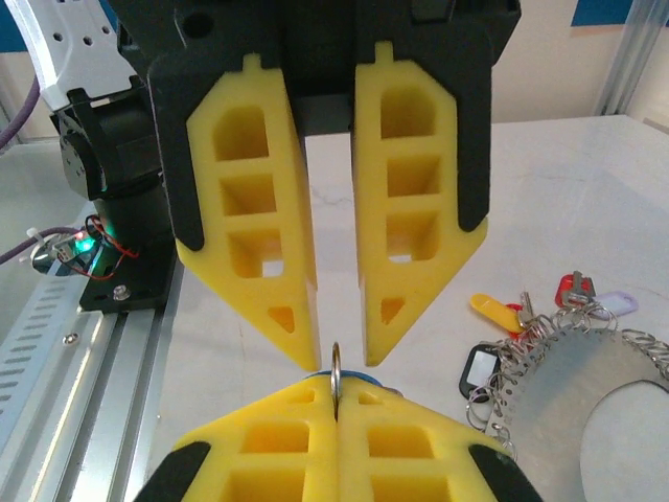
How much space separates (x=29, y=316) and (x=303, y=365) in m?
0.35

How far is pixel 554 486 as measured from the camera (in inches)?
8.85

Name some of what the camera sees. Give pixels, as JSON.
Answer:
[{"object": "keyring", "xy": [554, 377]}]

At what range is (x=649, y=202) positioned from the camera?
1.542 ft

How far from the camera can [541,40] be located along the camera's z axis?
67.1 centimetres

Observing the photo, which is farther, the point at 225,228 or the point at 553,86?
the point at 553,86

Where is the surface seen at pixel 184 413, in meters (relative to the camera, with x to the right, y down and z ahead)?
(-0.097, 0.106, 0.266)

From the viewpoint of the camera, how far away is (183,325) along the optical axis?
327 millimetres

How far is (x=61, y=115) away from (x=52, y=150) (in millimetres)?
385

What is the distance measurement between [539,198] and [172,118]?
0.48 meters

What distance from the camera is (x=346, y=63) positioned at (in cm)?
10.3

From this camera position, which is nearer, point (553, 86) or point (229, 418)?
point (229, 418)

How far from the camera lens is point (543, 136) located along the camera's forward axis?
0.63 meters

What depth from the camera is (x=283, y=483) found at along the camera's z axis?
6.0 cm

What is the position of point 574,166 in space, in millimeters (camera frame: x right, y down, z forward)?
(324, -113, 546)

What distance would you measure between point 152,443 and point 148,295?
0.13 metres

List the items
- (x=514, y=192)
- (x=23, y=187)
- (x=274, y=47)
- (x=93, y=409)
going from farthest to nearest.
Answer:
(x=23, y=187)
(x=514, y=192)
(x=93, y=409)
(x=274, y=47)

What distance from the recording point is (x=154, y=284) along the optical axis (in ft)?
1.15
